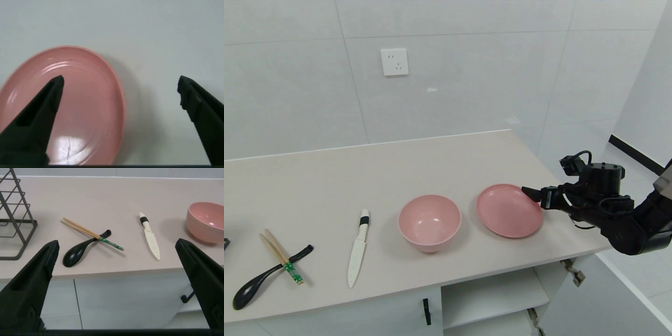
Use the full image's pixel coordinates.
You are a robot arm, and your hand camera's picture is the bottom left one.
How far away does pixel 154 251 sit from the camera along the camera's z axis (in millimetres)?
394

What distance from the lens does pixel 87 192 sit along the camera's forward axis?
2.112 ft

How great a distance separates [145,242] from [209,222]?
23.0cm

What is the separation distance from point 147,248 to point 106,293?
0.17 meters

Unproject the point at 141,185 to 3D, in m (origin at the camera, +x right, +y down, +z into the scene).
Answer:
(0.139, -0.315, 0.736)

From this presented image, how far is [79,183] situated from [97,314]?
563mm

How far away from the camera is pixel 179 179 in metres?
0.86

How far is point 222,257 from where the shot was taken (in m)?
0.41

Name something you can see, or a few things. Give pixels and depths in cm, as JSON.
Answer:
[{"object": "white knife", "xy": [150, 240], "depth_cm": 42.3}, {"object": "pink bowl", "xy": [215, 221], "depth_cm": 48.2}, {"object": "black spoon", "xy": [79, 251], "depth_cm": 34.9}]

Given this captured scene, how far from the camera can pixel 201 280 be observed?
95 millimetres

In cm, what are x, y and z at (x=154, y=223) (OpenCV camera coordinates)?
(13.7, -9.1, 50.1)

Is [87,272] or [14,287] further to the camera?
[87,272]

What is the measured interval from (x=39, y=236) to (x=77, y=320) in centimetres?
32.8

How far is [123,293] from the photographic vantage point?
44.7 centimetres

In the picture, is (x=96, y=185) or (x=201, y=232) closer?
(x=201, y=232)

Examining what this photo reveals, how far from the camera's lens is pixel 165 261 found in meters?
0.38

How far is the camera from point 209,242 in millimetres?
419

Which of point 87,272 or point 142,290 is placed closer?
point 87,272
